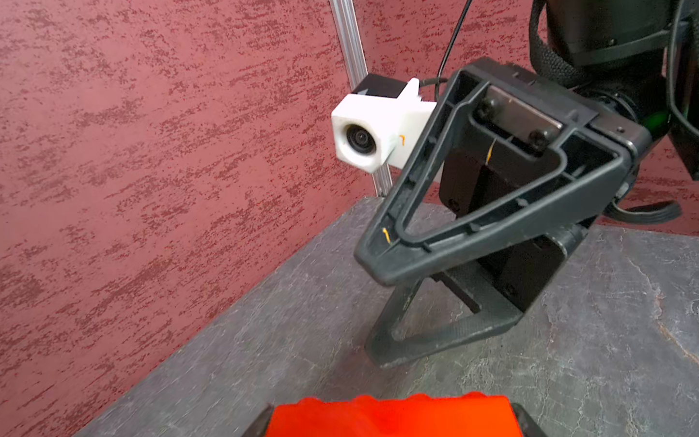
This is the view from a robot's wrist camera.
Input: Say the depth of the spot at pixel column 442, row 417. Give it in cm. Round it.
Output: 8 cm
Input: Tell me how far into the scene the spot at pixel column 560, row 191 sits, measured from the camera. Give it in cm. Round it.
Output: 10 cm
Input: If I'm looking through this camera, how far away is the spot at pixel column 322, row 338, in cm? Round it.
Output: 47 cm
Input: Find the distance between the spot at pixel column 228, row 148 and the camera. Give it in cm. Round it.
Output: 58 cm
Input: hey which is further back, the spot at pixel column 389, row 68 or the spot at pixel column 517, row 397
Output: the spot at pixel column 389, row 68
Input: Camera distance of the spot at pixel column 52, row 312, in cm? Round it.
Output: 45 cm
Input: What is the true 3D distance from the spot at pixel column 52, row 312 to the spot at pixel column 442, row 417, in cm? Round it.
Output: 54 cm
